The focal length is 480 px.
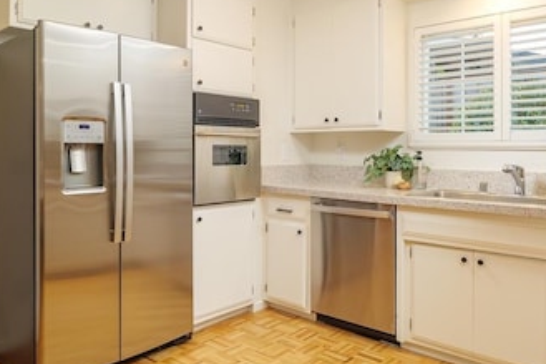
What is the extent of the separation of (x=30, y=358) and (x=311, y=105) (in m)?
2.42

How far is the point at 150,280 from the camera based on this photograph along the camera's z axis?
2.71 meters

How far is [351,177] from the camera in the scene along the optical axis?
3.75m

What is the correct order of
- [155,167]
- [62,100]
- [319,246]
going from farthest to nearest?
[319,246]
[155,167]
[62,100]

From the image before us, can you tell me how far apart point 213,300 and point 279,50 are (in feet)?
6.30

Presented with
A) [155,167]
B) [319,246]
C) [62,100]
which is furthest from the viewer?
[319,246]

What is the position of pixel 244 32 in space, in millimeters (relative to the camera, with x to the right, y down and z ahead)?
(-208, -1081, 3346)

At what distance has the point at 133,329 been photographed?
104 inches

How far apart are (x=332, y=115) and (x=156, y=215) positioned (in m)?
1.51

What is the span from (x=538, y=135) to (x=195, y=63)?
218 cm

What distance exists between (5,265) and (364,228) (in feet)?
6.69

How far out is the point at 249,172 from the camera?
3.35 metres

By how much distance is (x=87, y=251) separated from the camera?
2.40 metres

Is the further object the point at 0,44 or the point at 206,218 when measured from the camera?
the point at 206,218

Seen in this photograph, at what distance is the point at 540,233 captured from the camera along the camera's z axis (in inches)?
93.6

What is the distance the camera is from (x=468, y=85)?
3.22m

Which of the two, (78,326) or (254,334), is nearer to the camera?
(78,326)

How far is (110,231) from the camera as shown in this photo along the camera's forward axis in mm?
2479

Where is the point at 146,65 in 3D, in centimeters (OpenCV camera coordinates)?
(-71, -65, 259)

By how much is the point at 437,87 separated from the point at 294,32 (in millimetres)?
1170

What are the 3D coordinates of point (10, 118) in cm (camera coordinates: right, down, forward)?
(-137, -33, 242)

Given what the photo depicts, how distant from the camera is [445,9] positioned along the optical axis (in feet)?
10.8

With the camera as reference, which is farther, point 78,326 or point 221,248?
point 221,248
